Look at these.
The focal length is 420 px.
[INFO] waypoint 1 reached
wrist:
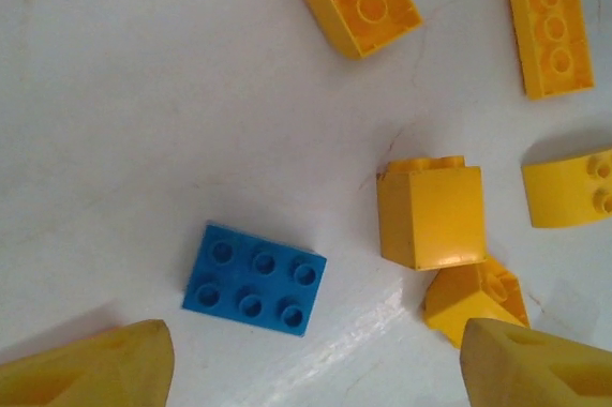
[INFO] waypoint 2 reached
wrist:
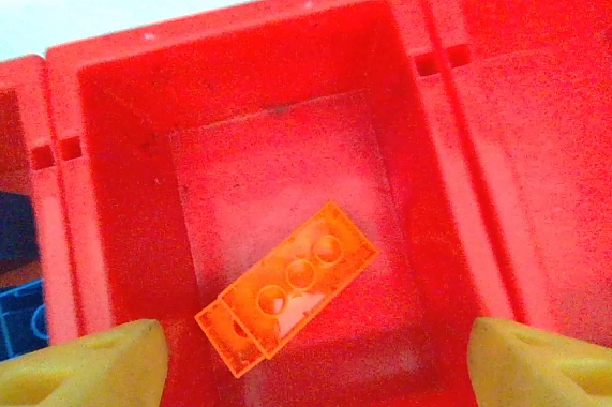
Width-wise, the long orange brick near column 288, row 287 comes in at three centimetres.
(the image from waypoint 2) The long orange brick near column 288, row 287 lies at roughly seventeen centimetres from the camera.
